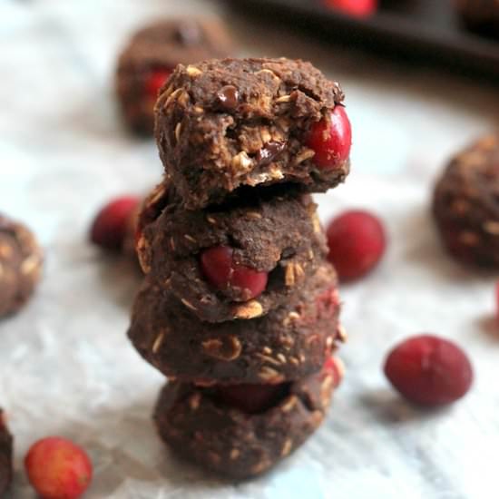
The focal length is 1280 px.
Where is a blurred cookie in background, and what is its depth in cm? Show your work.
Position in the image: (162, 62)
Endpoints: (121, 104), (213, 18)
Size in pixels = sqrt((213 - 121)**2 + (104 - 18)**2) = 126 px
Actual size ~ 4.1 cm
Distance from the camera = focal length * actual size / size in pixels = 1280 * 4.1 / 126 = 41.7 cm
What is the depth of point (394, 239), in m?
0.376
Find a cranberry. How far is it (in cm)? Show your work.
Position in the image: (429, 370)
Endpoints: (386, 360), (472, 380)
Size in pixels = sqrt((472 - 386)**2 + (380 - 360)**2) = 88 px
Actual size ~ 2.1 cm
Distance from the camera = focal length * actual size / size in pixels = 1280 * 2.1 / 88 = 30.5 cm
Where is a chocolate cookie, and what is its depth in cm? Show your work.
Position in the image: (239, 339)
Endpoints: (132, 341), (342, 330)
Size in pixels = sqrt((342 - 132)**2 + (341 - 330)**2) = 210 px
Actual size ~ 4.5 cm
Distance from the camera = focal length * actual size / size in pixels = 1280 * 4.5 / 210 = 27.4 cm
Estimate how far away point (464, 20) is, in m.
0.447
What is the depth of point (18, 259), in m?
0.338
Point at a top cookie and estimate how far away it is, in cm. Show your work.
Position in the image: (251, 127)
Endpoints: (157, 131), (349, 125)
Size in pixels = sqrt((349 - 157)**2 + (131 - 125)**2) = 192 px
Actual size ~ 3.7 cm
Distance from the camera = focal length * actual size / size in pixels = 1280 * 3.7 / 192 = 24.7 cm
